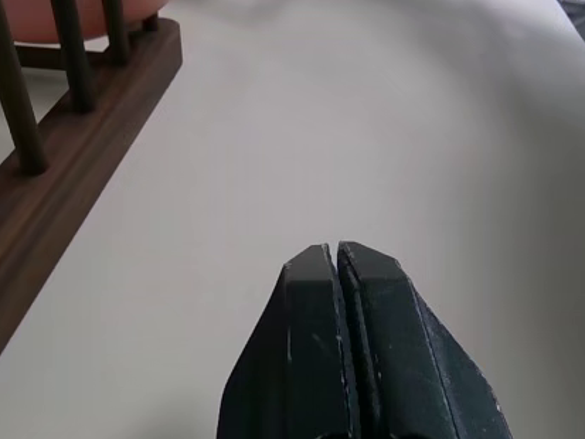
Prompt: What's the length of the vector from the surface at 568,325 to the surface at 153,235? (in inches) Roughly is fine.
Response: roughly 5 in

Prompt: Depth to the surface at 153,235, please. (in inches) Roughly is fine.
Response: roughly 7 in

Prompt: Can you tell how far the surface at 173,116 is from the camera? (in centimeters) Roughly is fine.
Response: roughly 24 cm

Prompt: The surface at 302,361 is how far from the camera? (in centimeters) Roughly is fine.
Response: roughly 7 cm

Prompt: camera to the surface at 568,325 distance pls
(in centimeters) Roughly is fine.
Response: roughly 16 cm

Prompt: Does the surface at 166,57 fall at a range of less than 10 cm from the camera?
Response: no

